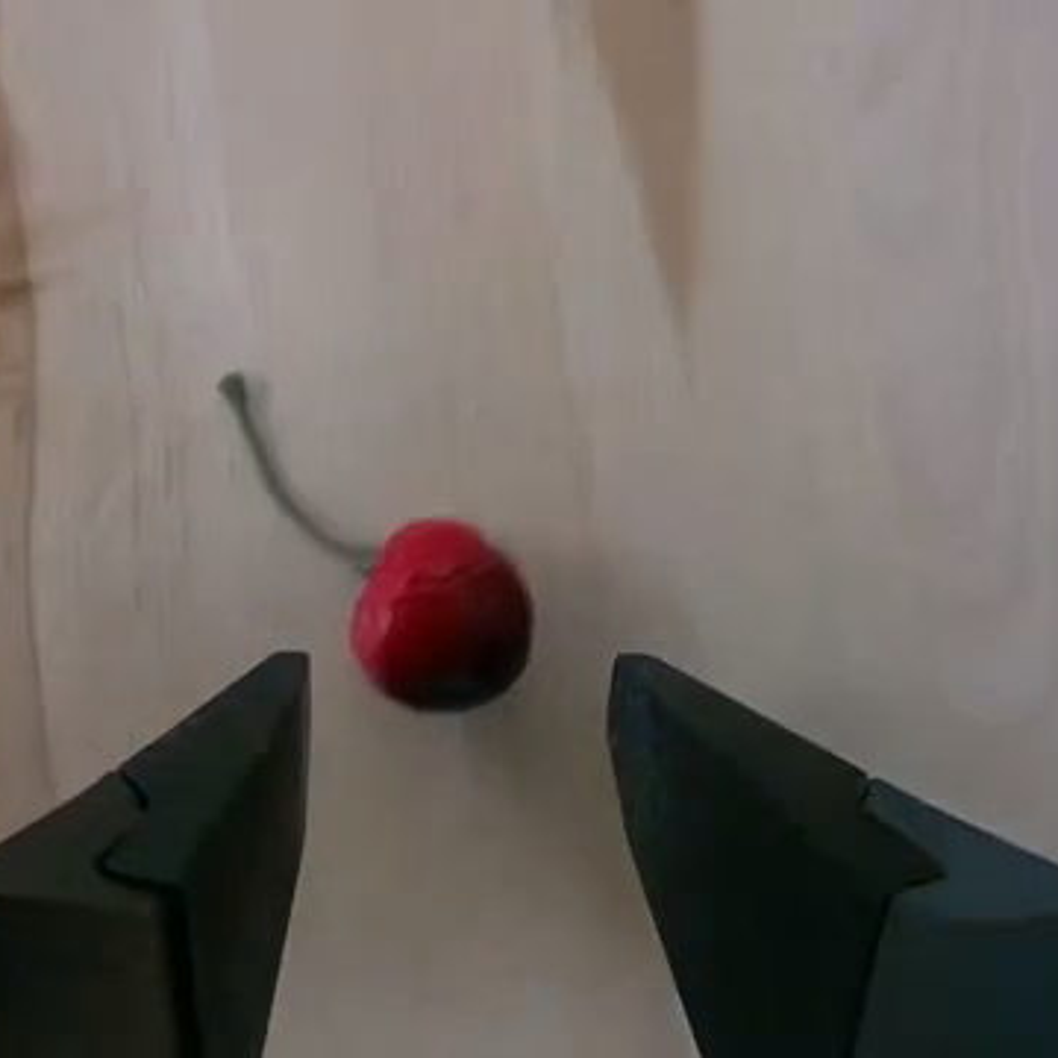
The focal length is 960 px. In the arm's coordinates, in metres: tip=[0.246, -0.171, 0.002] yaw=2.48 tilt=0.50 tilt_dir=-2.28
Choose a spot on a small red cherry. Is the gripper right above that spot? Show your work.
Small red cherry: at (442, 615)
Where the gripper would land: (478, 704)
Gap right in the image ≈ -0.004 m
Gap up in the image ≈ 0.011 m
Image right, in the arm's axes = (cos(yaw), sin(yaw)) = (cos(2.48), sin(2.48)) = (-0.789, 0.614)
Image up, in the arm's axes = (-sin(yaw), cos(yaw)) = (-0.614, -0.789)
Move = gap right × image right + gap up × image up = -0.004 × (-0.789, 0.614) + 0.011 × (-0.614, -0.789) = (-0.004, -0.011) m
Goal = tip + move = (0.246, -0.171) + (-0.004, -0.011) = (0.242, -0.182) m
Distance to move = √((-0.004)² + (-0.011)²) = 0.012 m
Lined up (within 0.02 m)? 0.012 < 0.02, so yes
